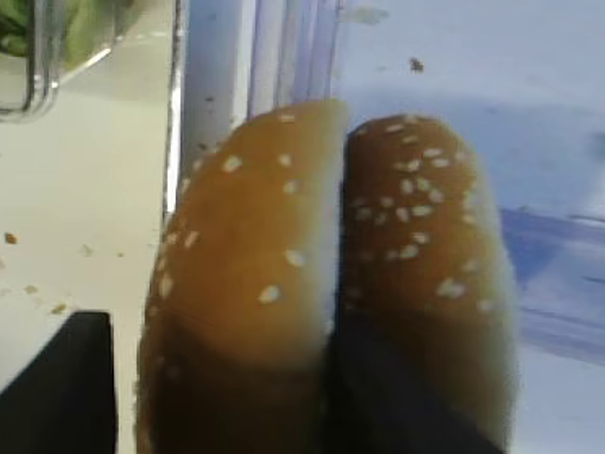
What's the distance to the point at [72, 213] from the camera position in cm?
23

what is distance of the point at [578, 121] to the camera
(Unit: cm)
19

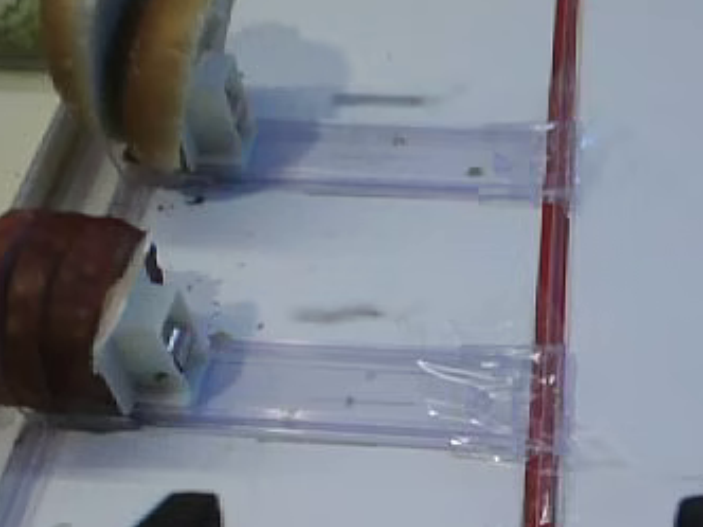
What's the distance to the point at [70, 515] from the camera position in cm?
34

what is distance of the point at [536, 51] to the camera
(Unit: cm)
45

